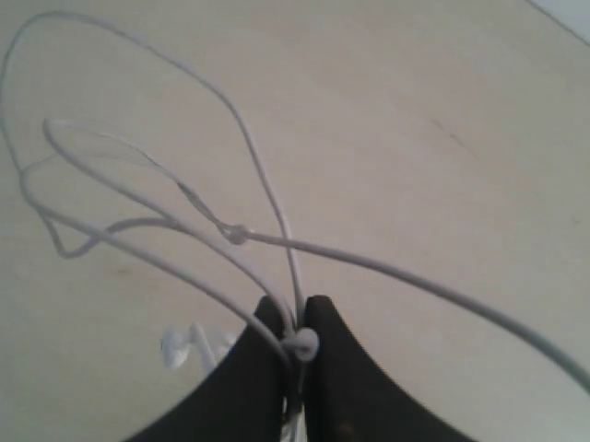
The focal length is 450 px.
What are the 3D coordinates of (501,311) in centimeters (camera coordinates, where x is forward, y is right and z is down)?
(32.6, 14.8, 7.8)

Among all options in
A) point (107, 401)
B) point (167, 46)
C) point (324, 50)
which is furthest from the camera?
point (324, 50)

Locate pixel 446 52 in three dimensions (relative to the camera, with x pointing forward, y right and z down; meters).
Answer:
(0.355, 0.119, -0.117)

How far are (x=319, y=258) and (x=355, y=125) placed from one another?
0.100 m

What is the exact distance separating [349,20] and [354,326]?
221 millimetres

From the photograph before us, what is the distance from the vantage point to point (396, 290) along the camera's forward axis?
31.6 cm

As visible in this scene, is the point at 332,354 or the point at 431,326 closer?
the point at 332,354

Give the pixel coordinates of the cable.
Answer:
[230,230]

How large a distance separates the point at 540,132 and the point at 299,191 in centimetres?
20.3

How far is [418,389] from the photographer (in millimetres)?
307

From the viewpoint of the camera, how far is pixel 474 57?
35.9 centimetres

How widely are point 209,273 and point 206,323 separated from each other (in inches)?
1.24

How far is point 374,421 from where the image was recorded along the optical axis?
0.215 ft

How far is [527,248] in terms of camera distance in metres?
0.342

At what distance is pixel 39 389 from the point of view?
264 mm

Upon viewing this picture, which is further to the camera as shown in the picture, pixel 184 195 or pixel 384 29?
pixel 384 29

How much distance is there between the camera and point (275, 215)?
30.6 centimetres

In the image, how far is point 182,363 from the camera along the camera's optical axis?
28.0cm
